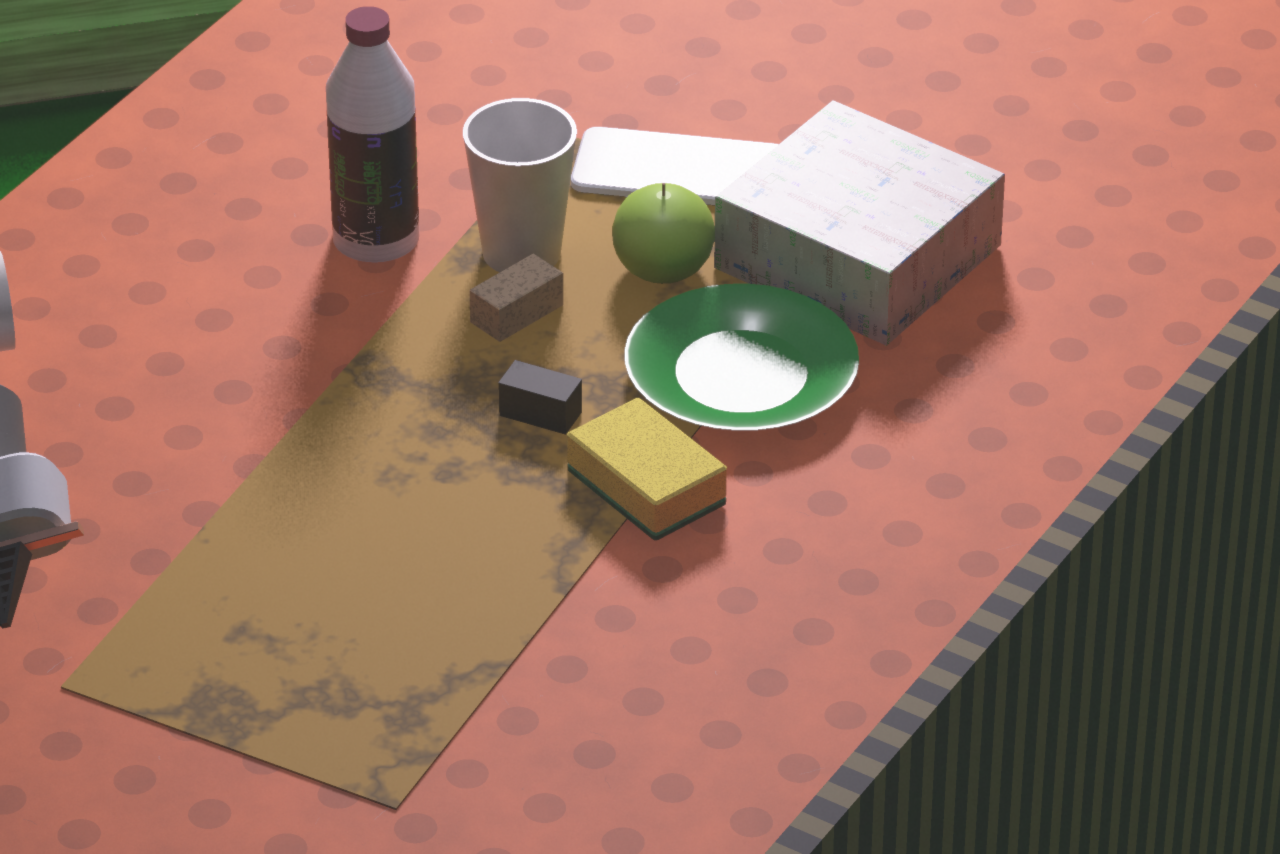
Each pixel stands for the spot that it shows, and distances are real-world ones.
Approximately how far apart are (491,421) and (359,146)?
225mm

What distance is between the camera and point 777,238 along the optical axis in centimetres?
350.9

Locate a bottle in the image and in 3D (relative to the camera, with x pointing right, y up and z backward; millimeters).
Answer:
(372, 144), at (-184, 195, -3510)

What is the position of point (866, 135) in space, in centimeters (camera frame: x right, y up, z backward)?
(15.9, 20.5, -358.1)

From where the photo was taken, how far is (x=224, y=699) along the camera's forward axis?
3.221m

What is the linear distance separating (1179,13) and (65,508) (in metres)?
1.161

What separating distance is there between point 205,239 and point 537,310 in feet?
0.836

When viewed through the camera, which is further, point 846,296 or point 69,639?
point 846,296

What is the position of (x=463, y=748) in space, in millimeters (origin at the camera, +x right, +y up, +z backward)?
(-111, -201, -3189)

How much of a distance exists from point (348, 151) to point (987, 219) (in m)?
0.448

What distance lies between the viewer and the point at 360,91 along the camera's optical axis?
349.0 centimetres

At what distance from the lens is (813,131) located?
11.760 feet

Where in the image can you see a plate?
[741, 356]

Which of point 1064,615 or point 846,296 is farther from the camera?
point 846,296

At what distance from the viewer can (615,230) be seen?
3.531 metres

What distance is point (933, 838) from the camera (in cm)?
280.9

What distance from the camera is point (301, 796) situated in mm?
3156

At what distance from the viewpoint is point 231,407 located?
3.450 m
